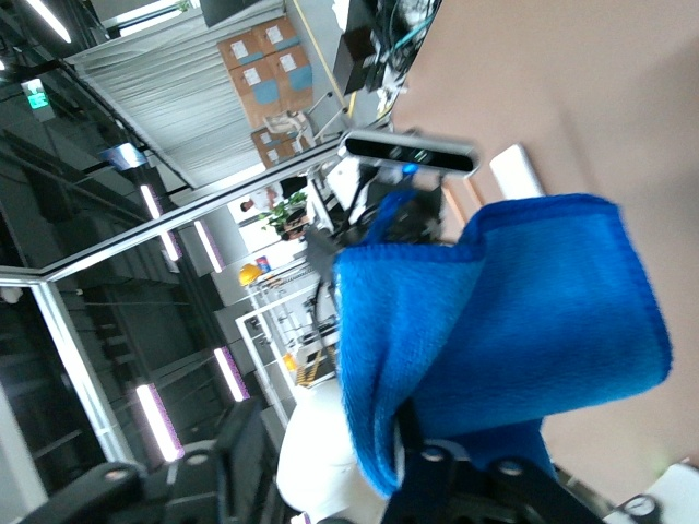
Does the towel @ x=513, y=317 lie left or right of the jaws?
Right
